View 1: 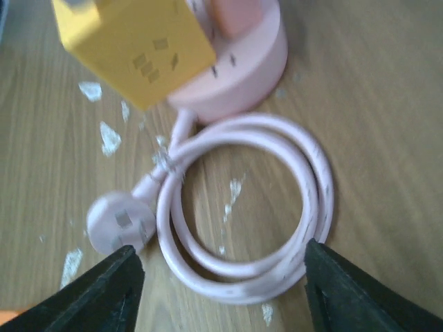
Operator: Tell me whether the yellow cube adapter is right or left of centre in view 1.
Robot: left
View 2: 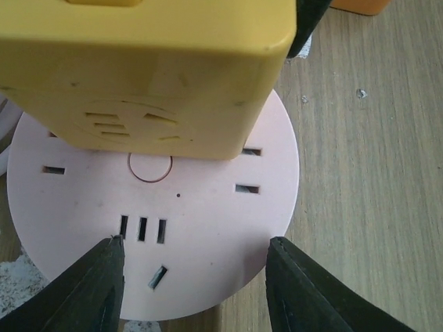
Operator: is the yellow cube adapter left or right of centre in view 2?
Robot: left
